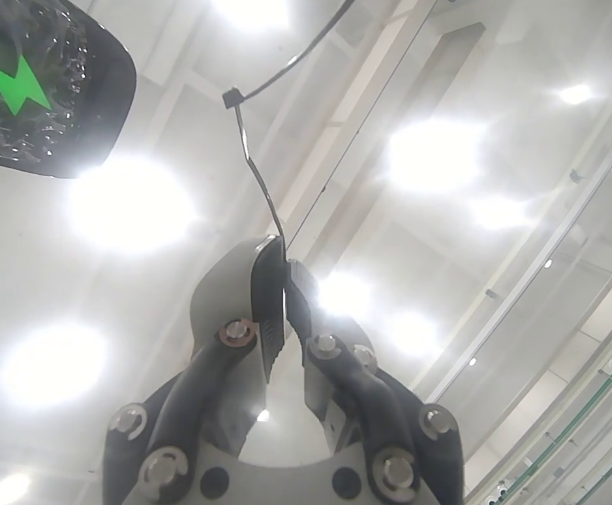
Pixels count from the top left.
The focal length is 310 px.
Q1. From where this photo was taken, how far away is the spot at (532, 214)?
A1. 395.1 centimetres, roughly.

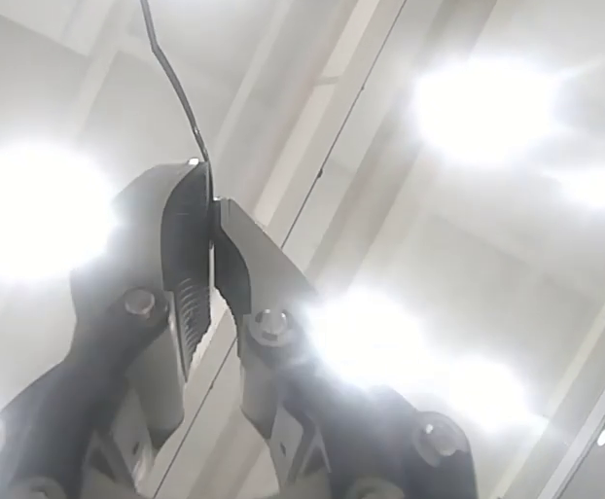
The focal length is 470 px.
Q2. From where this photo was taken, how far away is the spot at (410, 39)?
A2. 497.7 centimetres, roughly.

